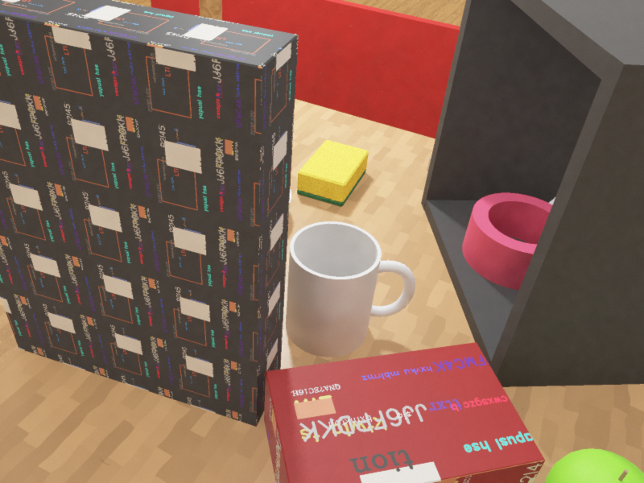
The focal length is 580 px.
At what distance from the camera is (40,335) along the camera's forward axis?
0.48 meters

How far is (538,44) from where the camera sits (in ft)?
1.97

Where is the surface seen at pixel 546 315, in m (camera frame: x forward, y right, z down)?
(0.459, 0.178, 0.059)

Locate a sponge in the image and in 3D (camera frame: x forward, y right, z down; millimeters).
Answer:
(332,173), at (709, 13, -83)

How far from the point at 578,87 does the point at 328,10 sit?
0.53 m

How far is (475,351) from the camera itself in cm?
45.9

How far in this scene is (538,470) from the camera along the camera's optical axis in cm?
39.5

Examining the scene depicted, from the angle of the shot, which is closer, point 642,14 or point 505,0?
point 642,14

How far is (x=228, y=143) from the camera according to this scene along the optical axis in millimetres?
311

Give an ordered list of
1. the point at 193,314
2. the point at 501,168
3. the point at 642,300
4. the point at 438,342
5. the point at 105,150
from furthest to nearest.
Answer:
the point at 501,168 > the point at 438,342 > the point at 642,300 > the point at 193,314 > the point at 105,150

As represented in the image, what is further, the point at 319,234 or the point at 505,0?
the point at 505,0

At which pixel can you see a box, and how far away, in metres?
(146, 196), 0.352 metres

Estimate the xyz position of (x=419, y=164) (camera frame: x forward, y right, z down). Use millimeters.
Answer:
(810, 135, -107)

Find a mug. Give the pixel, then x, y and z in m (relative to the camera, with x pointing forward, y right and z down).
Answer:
(332,301), at (0.480, 0.009, 0.050)

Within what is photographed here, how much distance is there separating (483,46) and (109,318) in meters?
0.45

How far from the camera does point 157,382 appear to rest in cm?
46.7

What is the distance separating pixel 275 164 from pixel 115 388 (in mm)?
261

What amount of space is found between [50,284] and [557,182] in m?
0.57

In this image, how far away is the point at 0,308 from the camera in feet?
1.77

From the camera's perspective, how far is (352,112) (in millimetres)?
1108
